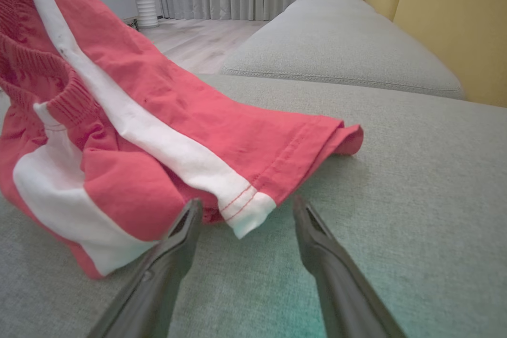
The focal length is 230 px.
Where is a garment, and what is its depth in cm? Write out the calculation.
Location: (205, 106)
Opposite edges: (81, 268), (180, 66)
Size in the image = √((180 − 81)² + (268 − 66)²) = 225 px
Actual size ≈ 16.1 cm
Depth = focal length × actual size / size in the image = 230 × 16.1 / 225 = 16.5 cm
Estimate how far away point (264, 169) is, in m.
0.134
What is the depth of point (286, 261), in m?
0.130
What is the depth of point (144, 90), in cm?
15.7
